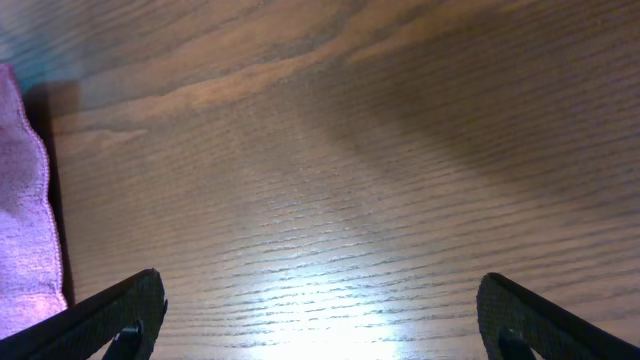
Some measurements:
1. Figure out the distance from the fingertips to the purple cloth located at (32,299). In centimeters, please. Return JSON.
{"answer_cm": 26.1}
